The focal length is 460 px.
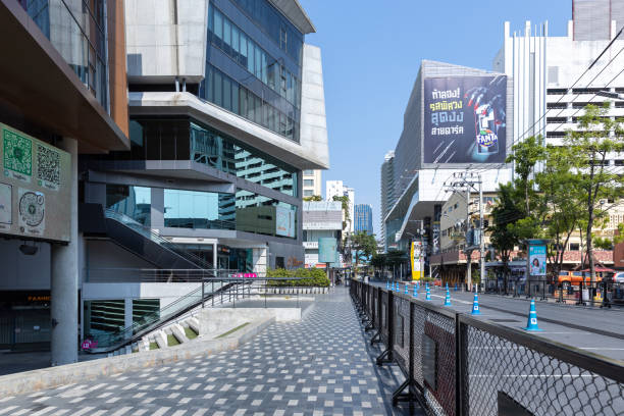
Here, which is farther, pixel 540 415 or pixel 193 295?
pixel 193 295

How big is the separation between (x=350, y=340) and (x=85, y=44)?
39.8 feet

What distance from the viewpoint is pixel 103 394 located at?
6.50m

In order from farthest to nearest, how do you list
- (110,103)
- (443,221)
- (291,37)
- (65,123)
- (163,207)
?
(443,221), (291,37), (163,207), (110,103), (65,123)

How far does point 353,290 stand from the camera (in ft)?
95.0

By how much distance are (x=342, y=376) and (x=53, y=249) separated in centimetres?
1138

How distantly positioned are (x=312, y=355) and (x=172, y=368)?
2.77 meters

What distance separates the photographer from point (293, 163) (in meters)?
43.0

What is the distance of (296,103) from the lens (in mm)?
42719

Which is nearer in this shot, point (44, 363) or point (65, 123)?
point (65, 123)

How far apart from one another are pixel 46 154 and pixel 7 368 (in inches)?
382

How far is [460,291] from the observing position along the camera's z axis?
45.7 m

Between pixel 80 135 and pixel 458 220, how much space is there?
5580 cm

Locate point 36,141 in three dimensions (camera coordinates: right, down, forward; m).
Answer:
(-7.54, -1.83, 12.66)

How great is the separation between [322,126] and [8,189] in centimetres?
3553

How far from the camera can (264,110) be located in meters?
37.1

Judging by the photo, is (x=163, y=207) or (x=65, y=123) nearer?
(x=65, y=123)

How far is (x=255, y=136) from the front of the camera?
33875mm

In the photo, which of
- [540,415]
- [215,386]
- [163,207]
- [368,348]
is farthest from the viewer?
[163,207]

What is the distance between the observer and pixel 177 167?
96.8ft

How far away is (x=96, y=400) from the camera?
6.20 meters

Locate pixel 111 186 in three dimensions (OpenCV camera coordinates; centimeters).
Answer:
(-1350, -148, 3120)

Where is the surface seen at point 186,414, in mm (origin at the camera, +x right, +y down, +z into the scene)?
(-1503, 2465, 5527)
